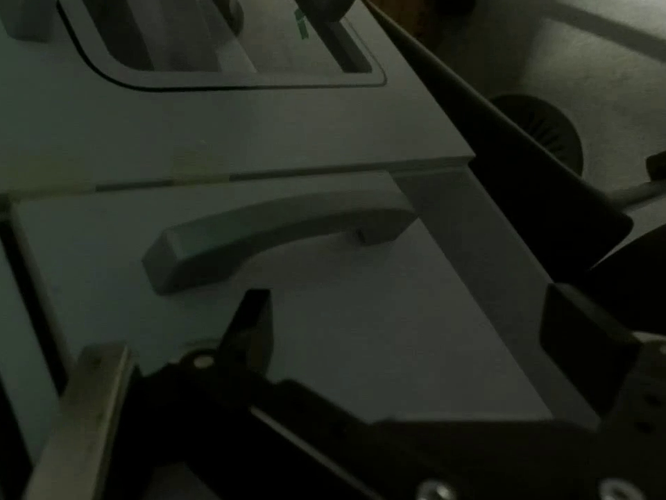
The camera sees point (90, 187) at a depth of 15.8 cm.
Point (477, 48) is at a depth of 87.9 cm.
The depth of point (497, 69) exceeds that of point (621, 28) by 12.6 cm.
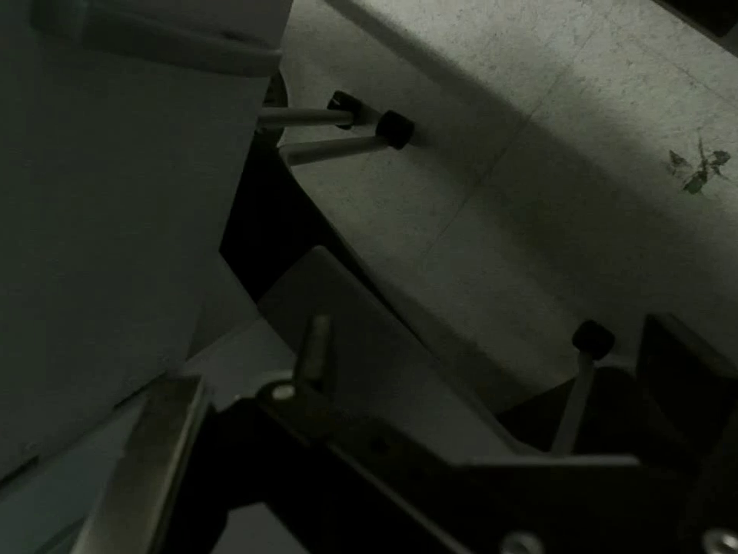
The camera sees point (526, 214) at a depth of 87.5 cm.
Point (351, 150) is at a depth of 72.1 cm.
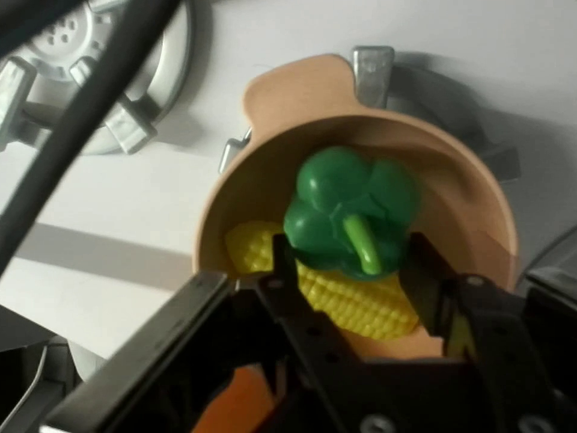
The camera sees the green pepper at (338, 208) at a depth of 14.5 cm.
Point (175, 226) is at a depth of 24.7 cm.
